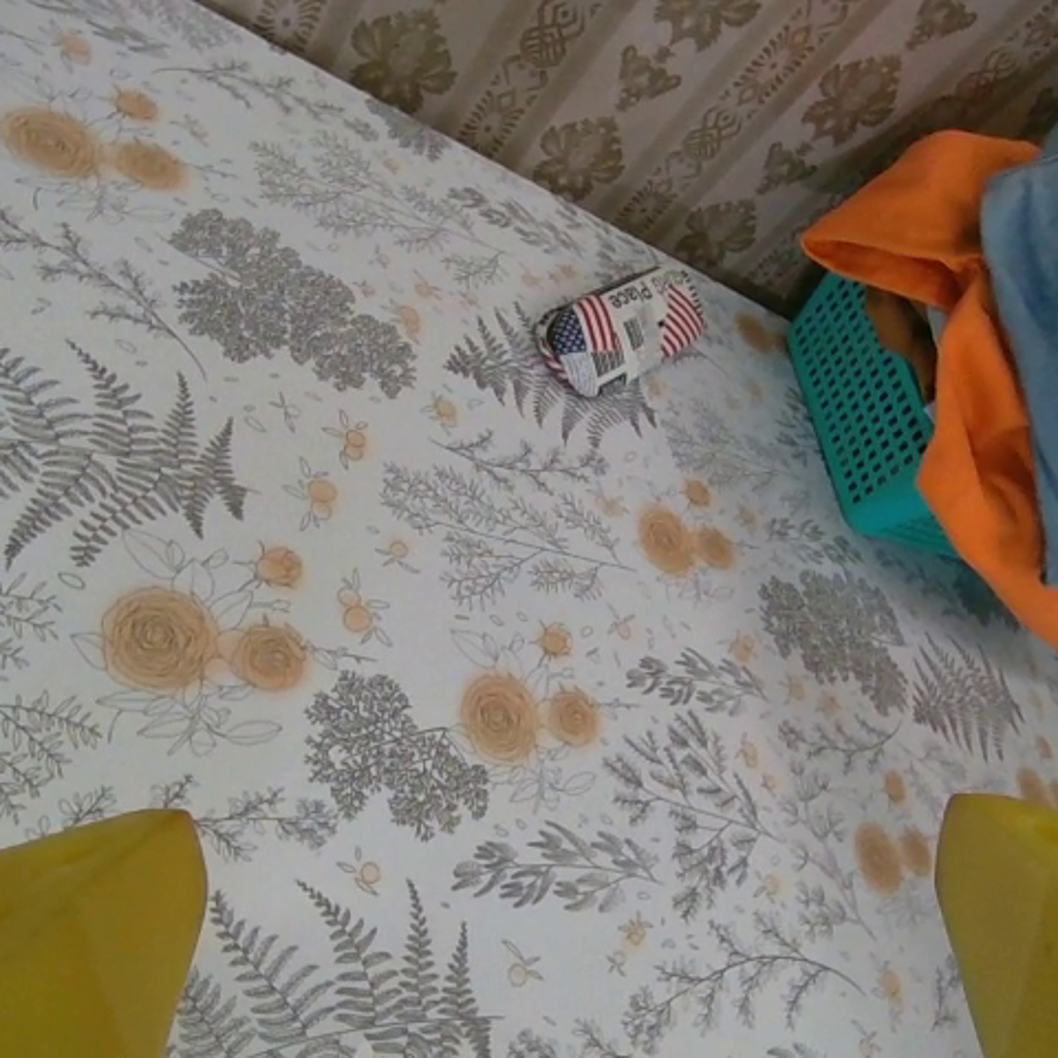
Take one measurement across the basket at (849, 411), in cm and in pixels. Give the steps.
Physical span ≈ 22.0 cm
Edge pixels: (823, 278), (913, 547)
Span in the image = √((913 − 823)² + (547 − 278)²) = 284 px
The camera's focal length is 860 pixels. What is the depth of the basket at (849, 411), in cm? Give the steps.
Distance from the camera = focal length × physical span / span in the image = 860 × 22.0 / 284 = 66.6 cm
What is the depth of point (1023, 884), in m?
0.077
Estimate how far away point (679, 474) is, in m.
0.547
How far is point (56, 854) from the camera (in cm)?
8.0
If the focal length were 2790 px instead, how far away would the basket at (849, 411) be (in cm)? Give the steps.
Distance from the camera = focal length × physical span / span in the image = 2790 × 22.0 / 284 = 216.1 cm
